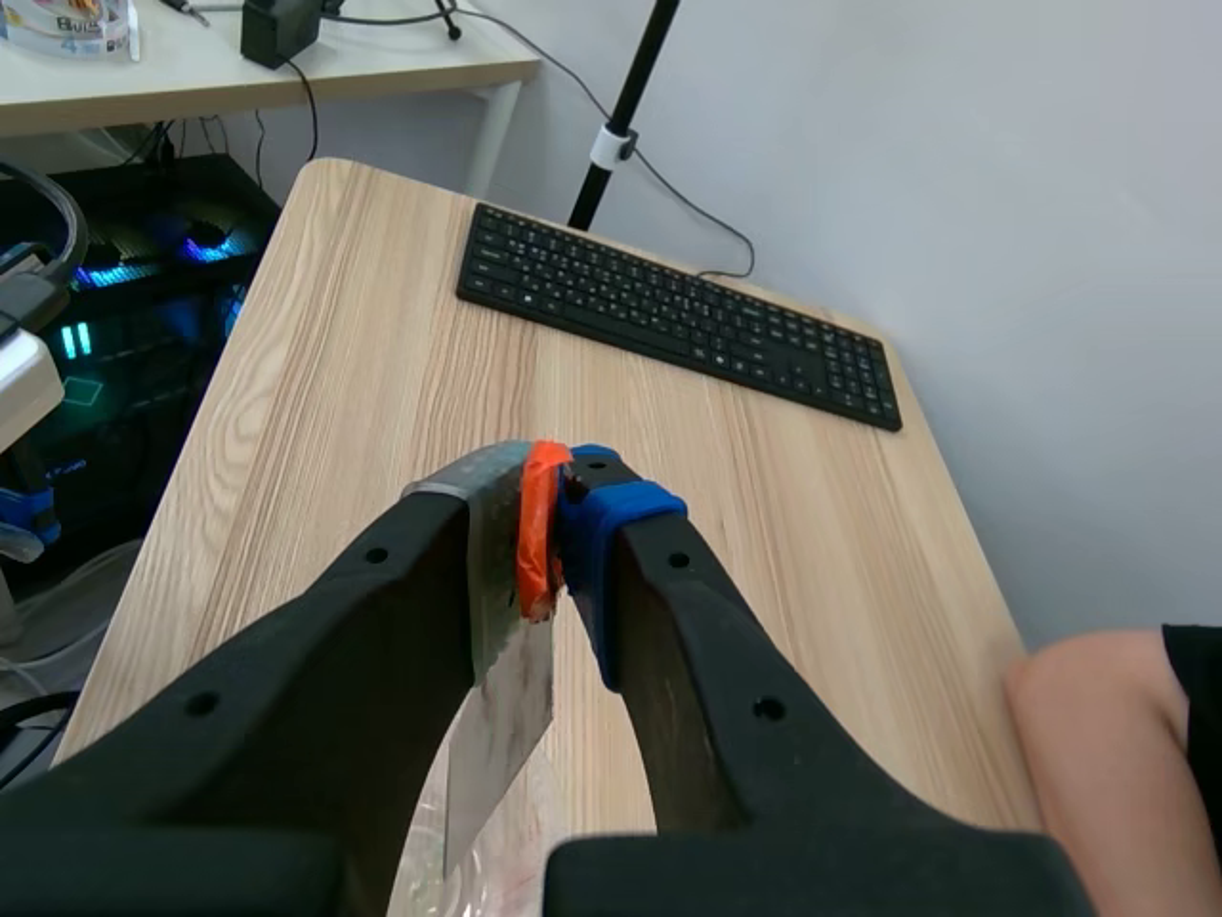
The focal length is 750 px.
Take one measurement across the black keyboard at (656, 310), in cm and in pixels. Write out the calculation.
Real size ≈ 40.7 cm
Edges: (467, 249), (891, 388)
Apparent size = sqrt((891 - 467)^2 + (388 - 249)^2) = 446 px
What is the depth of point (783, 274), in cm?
84.0
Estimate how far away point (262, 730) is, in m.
0.06
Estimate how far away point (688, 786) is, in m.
0.07
